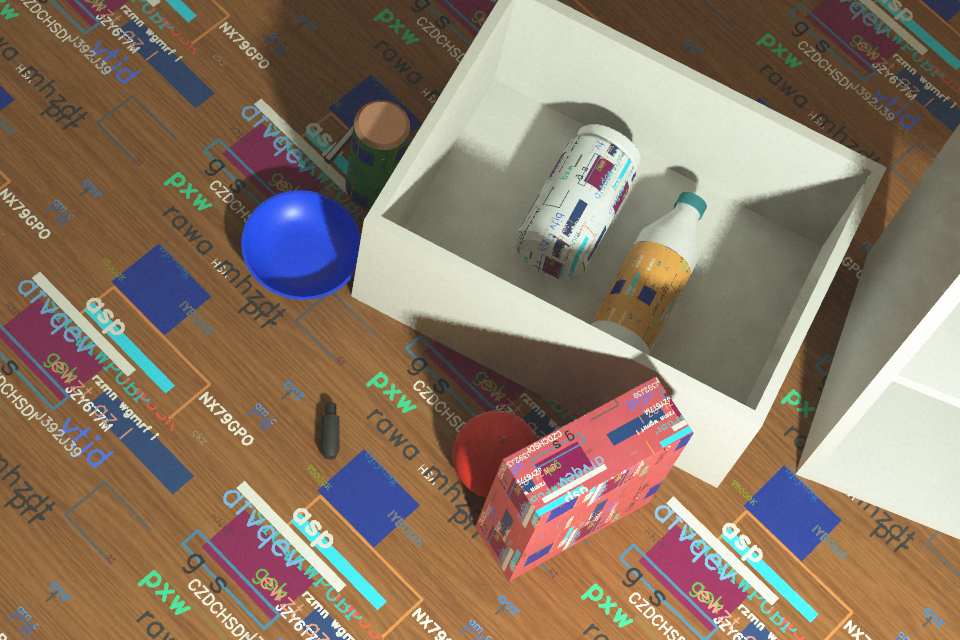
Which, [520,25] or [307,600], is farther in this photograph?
[520,25]

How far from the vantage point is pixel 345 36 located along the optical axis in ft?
6.870

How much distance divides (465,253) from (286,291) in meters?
0.184

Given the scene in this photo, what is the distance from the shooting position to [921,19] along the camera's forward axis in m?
2.193

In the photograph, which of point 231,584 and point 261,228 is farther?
point 261,228

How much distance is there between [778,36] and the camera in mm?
2161

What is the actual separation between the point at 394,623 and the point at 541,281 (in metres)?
0.377

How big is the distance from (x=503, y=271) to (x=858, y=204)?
0.354m

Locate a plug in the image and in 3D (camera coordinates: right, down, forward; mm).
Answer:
[330, 432], at (-140, 106, 1902)

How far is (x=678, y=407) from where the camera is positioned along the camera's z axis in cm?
184.0

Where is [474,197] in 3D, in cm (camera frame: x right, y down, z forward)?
(-0.6, -12.3, 203.5)

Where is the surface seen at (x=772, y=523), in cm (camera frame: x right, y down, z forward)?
(28.0, 19.5, 194.0)

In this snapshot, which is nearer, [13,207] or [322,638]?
[322,638]

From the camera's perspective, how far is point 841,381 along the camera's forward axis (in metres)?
1.907

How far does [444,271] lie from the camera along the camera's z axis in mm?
1834

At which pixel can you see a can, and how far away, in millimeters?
[375, 150], 1902 millimeters

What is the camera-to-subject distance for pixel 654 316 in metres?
1.945

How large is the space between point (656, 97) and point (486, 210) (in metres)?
0.204

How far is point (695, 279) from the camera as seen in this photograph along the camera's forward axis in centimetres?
203.0
